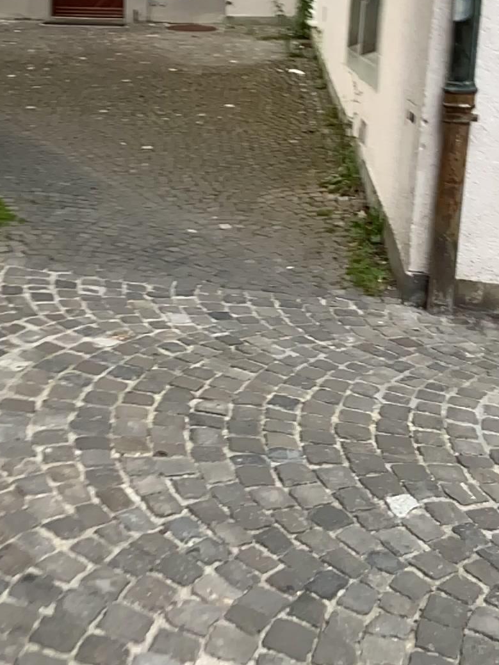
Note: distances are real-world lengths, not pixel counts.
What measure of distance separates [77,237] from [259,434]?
1913 millimetres

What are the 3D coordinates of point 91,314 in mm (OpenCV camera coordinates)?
(-595, -67, 3846)

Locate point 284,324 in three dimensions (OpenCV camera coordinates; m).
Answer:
(0.13, -0.03, 4.00)

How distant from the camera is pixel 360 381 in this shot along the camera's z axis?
355 centimetres

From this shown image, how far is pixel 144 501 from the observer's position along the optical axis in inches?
106

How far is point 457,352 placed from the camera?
3.89m

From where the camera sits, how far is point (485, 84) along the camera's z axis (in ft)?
13.6

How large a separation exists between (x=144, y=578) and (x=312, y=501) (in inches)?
22.5

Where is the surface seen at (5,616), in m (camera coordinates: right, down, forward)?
(-0.52, 0.60, 2.21)

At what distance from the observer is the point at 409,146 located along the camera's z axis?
4509 mm

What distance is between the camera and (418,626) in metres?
2.37

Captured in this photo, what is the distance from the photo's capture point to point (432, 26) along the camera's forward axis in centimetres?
413

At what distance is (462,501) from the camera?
285 cm

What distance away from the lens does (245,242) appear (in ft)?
16.2
